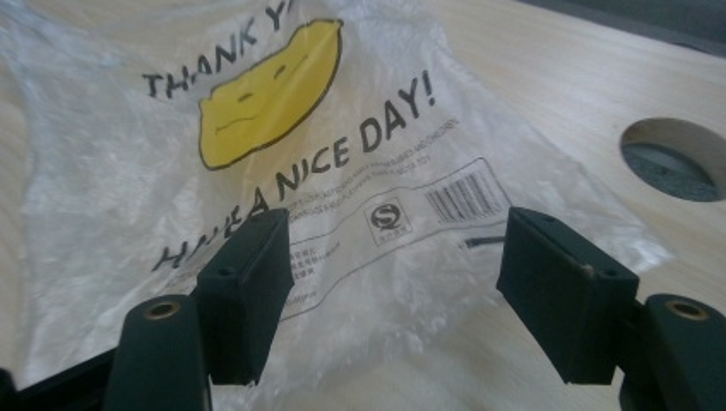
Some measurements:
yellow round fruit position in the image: Yellow round fruit not visible.
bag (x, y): (283, 146)
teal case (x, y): Not in the image.
